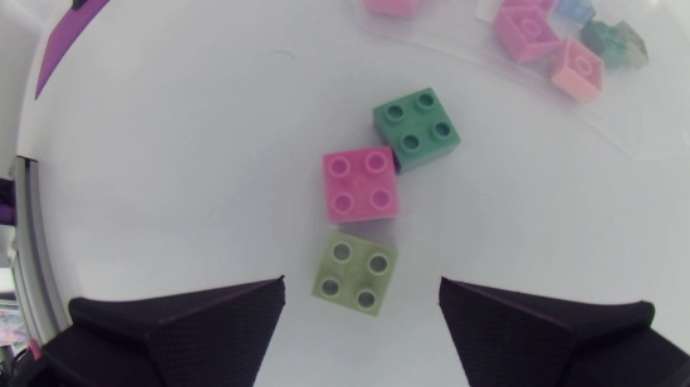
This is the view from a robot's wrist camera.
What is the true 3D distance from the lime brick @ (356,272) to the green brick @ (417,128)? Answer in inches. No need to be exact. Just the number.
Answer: 3
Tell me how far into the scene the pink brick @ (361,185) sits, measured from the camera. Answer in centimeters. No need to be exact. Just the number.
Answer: 12
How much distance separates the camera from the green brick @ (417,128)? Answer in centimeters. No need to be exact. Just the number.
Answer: 13
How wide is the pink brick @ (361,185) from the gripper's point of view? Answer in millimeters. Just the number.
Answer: 31
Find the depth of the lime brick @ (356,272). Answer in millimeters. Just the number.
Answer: 121
